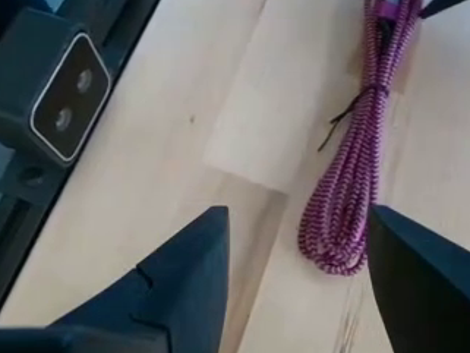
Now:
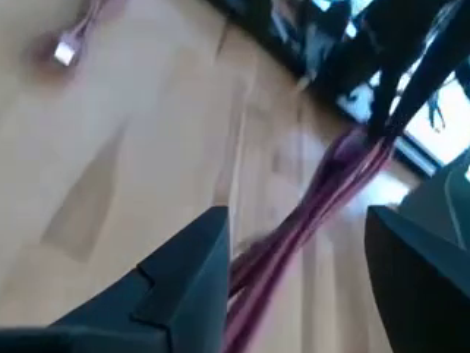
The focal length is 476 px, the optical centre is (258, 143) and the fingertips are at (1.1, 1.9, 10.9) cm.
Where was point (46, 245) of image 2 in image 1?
[349, 78]
